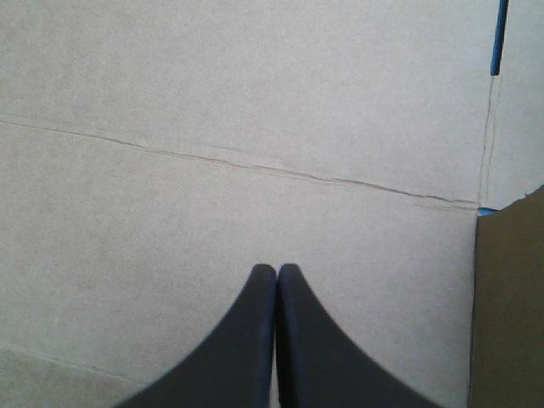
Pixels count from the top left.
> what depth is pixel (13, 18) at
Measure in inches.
9.0 inches.
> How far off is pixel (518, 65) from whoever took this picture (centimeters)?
19.4 centimeters.
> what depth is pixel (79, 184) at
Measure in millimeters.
208 millimeters.
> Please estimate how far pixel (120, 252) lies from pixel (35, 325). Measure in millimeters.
52 millimeters.
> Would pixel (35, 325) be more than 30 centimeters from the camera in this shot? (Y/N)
N.
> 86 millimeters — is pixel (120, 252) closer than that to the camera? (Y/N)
N.
